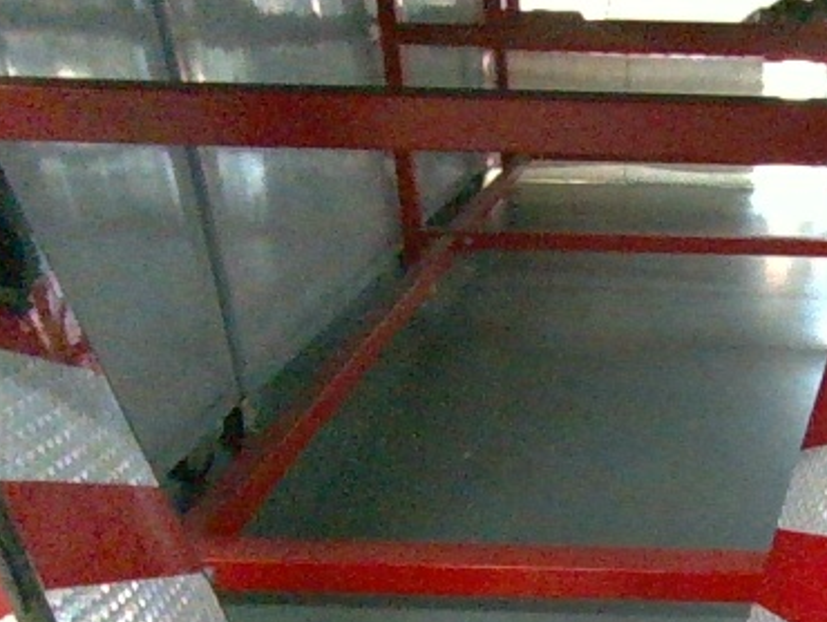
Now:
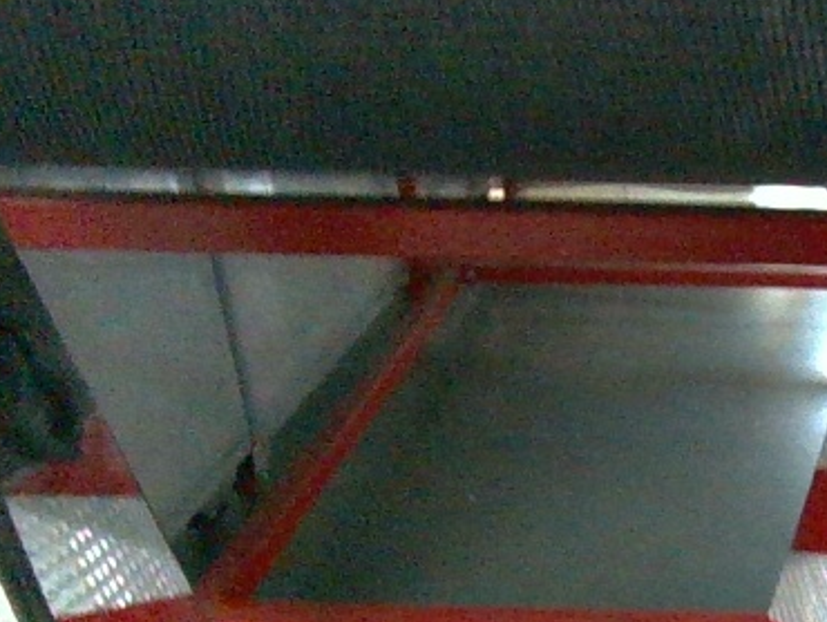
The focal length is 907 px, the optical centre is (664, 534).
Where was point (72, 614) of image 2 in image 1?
[17, 478]
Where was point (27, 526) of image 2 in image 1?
out of view
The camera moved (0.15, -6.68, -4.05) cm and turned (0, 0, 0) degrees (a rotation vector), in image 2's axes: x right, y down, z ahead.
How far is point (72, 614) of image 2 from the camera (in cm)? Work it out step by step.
Same point in image 1: (17, 478)
Lens distortion: small
Corrected for the turn = (17, 478) rotated by (0, 0, 0) degrees = (17, 478)
Parallax in y = 478 − 614 = -136 px
Pixels from centre = 478 − 534 = -56 px
Depth = (focal length × move down − pixels from centre × move ahead) / parallax = (907 × (-6.68) − (-56) × (-4.05)) / (-136) = (-6058.76 − 226.8) / (-136) = -6285.56 / (-136) = 46.2 cm
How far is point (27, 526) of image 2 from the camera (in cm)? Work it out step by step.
Same point in image 1: out of view, so can't triangulate
Depth ≈ 44.1 cm
